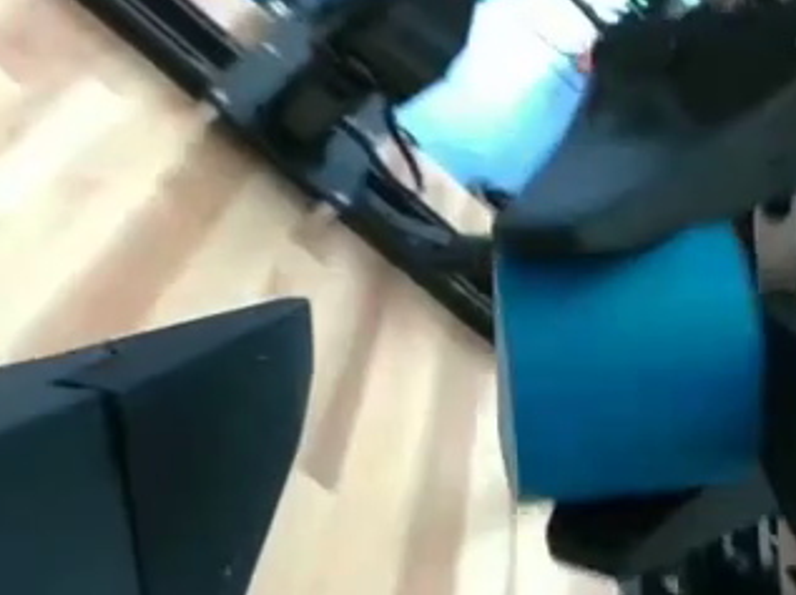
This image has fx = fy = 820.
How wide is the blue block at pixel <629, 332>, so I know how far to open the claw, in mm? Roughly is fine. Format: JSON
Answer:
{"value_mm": 32}
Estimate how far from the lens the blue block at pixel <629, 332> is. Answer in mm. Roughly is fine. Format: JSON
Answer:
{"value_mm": 100}
